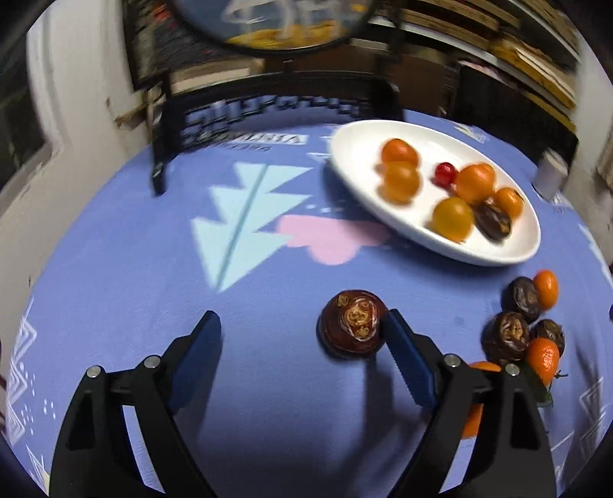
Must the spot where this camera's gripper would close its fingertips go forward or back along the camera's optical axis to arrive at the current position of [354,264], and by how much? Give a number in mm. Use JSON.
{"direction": "forward", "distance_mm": 36}

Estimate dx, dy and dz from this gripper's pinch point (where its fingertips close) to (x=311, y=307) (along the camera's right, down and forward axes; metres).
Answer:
(0.005, 0.001, 0.014)

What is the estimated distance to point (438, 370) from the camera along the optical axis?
0.067 metres

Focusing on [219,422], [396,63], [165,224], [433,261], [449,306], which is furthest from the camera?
[396,63]

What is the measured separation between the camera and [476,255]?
12.6cm

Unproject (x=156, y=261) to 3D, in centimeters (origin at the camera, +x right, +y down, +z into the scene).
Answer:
(-12.0, 0.9, 16.4)

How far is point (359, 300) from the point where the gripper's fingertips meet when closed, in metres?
0.032

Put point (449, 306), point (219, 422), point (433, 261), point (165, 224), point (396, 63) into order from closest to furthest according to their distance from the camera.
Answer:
point (219, 422) → point (449, 306) → point (433, 261) → point (165, 224) → point (396, 63)

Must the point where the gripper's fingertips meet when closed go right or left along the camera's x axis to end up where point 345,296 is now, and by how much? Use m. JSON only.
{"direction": "right", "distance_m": 0.023}

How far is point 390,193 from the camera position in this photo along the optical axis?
19.1 centimetres

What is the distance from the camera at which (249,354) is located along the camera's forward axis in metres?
0.124

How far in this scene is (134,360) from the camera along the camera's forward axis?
0.112 m

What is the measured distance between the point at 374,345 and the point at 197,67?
125.6 cm

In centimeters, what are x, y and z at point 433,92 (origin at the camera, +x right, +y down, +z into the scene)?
(58.6, -70.7, 76.3)

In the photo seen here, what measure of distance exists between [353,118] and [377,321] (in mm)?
350

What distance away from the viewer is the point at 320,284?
15.5 cm

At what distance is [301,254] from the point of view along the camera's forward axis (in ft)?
0.562

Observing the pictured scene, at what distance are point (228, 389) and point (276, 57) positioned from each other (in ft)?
1.132

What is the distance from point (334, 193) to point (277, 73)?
0.191 metres

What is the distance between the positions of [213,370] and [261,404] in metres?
0.034

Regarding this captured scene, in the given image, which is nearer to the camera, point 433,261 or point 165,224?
point 433,261

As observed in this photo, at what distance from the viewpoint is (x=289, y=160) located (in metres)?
0.258

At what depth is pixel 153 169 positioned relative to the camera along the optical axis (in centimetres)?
21.7

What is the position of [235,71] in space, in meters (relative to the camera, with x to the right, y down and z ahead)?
(-0.303, -0.794, 0.793)

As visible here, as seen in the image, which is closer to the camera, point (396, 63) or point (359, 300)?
point (359, 300)

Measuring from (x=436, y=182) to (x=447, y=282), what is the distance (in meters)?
0.136
